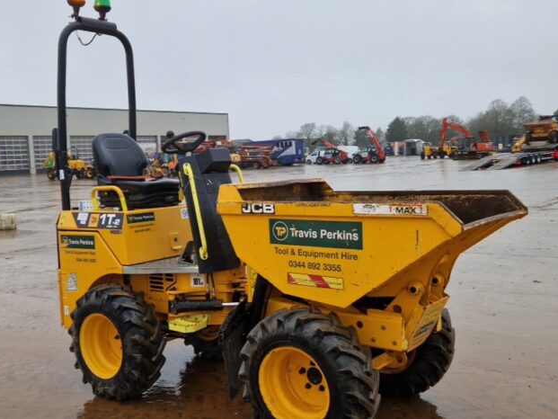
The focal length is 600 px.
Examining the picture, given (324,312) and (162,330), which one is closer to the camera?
(324,312)

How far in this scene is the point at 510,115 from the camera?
259 feet

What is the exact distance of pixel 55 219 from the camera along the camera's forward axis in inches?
653

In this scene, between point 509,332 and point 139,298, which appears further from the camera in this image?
point 509,332

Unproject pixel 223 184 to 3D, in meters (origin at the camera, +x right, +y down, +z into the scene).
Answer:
(-0.36, -0.16, 3.89)

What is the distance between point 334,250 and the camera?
10.6ft

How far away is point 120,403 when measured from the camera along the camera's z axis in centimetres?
424

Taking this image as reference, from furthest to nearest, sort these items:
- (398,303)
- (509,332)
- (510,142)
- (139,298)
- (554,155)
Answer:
1. (510,142)
2. (554,155)
3. (509,332)
4. (139,298)
5. (398,303)

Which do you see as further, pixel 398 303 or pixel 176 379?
pixel 176 379

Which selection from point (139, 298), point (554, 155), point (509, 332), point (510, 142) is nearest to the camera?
point (139, 298)

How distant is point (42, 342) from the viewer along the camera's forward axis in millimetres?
5811

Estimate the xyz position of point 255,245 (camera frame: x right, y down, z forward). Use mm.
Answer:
(-138, 213, 3501)

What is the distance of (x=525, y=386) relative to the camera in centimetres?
442

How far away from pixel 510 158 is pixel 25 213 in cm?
2548

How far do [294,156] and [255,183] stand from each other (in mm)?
48998

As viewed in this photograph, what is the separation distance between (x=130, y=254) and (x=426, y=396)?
7.72ft

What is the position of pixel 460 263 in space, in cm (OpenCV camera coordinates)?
(263, 79, 884)

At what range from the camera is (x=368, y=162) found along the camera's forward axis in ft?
175

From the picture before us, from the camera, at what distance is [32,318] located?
21.9ft

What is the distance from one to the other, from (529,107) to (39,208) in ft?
247

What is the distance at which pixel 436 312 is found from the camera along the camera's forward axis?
11.7 feet

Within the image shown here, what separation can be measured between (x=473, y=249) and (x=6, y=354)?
7.26 meters

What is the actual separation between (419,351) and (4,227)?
1292 centimetres
